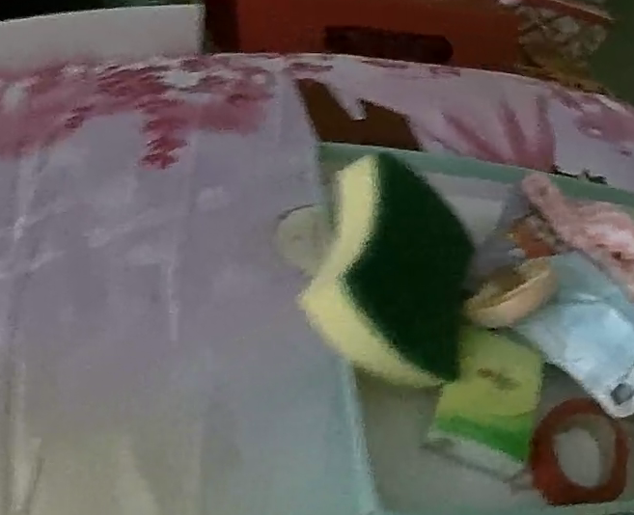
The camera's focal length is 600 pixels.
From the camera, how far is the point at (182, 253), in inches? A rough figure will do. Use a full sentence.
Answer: The distance from the camera to the point at (182, 253) is 12in.
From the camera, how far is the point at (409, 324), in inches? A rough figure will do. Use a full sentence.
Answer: The distance from the camera to the point at (409, 324) is 9in.
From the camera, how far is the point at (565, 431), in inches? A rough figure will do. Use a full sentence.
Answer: The distance from the camera to the point at (565, 431) is 11in.
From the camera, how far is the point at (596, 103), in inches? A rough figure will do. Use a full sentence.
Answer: The distance from the camera to the point at (596, 103) is 23in.
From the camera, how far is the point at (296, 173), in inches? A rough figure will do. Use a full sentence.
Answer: The distance from the camera to the point at (296, 173) is 15in.
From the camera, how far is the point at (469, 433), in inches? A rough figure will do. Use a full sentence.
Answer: The distance from the camera to the point at (469, 433) is 9in.
